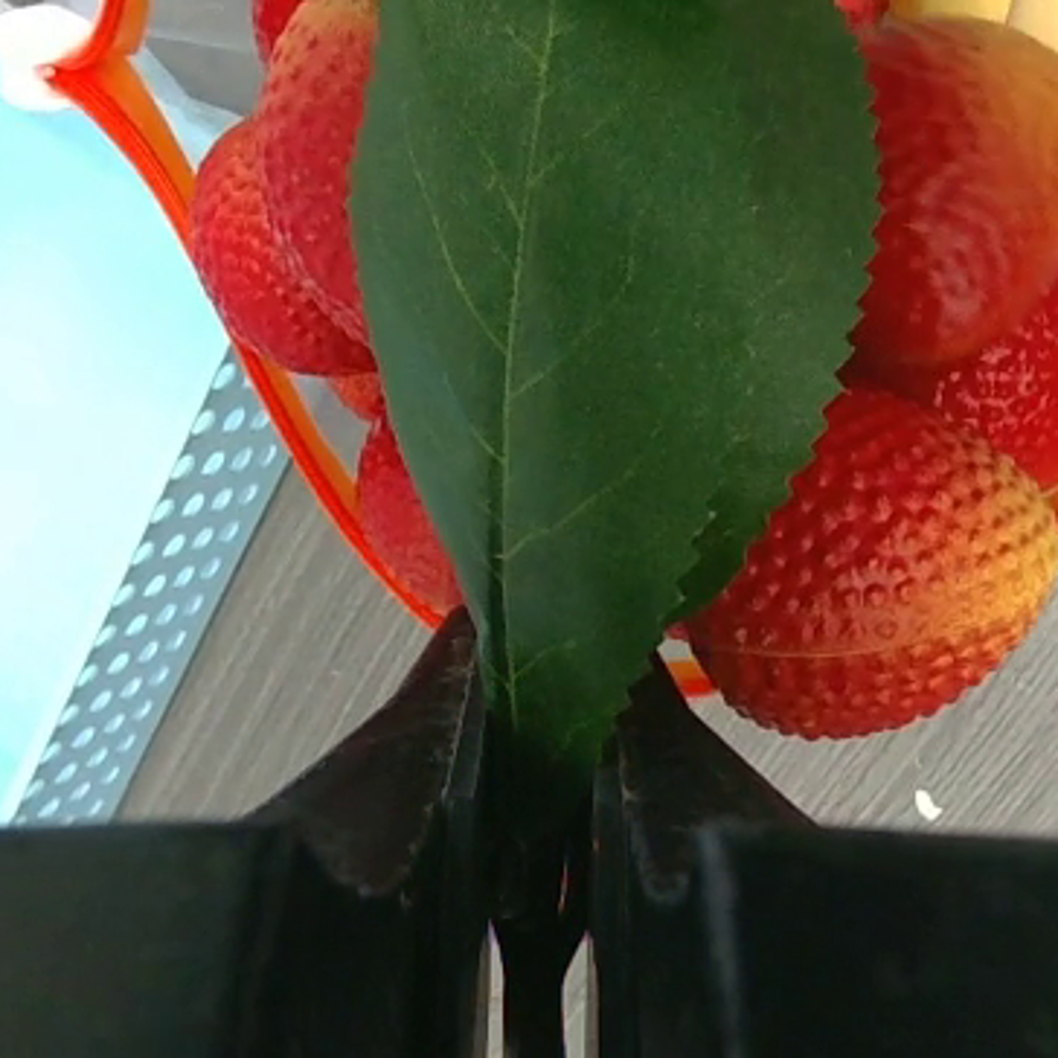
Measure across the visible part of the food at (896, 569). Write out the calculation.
Actual span ≈ 3.4 cm
Edges: (788, 733), (982, 440)
Apparent span = √((982 − 788)² + (733 − 440)²) = 351 px
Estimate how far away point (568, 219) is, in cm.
8.9
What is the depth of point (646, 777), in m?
0.091
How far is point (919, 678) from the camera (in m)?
0.106
